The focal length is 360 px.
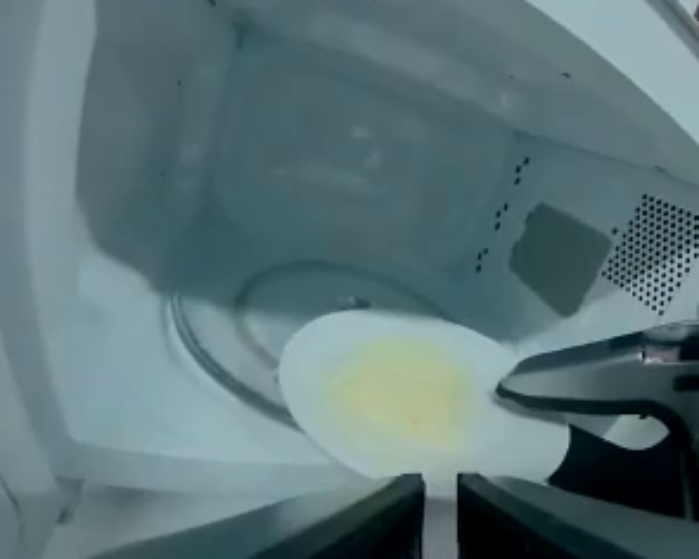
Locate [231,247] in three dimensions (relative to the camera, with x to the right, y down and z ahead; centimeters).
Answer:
(-9.5, -2.6, 29.3)

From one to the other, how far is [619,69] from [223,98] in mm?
299

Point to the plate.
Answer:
(394,394)

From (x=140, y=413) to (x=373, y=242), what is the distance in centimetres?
25.6

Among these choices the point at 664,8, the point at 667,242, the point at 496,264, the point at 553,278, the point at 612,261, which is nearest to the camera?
the point at 664,8

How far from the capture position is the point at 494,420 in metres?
0.145

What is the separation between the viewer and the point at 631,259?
184mm

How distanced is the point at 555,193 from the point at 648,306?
135 mm

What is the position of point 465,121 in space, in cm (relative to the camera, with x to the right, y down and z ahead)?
(10.6, -15.5, 31.8)

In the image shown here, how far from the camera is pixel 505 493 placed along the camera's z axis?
7.6cm

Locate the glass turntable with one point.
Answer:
(219, 344)

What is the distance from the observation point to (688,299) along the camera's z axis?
143 mm

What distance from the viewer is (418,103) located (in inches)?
12.29

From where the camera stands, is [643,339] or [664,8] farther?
[643,339]

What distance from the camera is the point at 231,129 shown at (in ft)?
1.030

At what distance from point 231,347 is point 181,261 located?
0.085 m

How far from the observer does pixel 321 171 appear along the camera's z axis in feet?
1.096

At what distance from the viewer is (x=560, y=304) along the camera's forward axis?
0.240 metres

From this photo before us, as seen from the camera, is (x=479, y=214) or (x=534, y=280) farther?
(x=479, y=214)
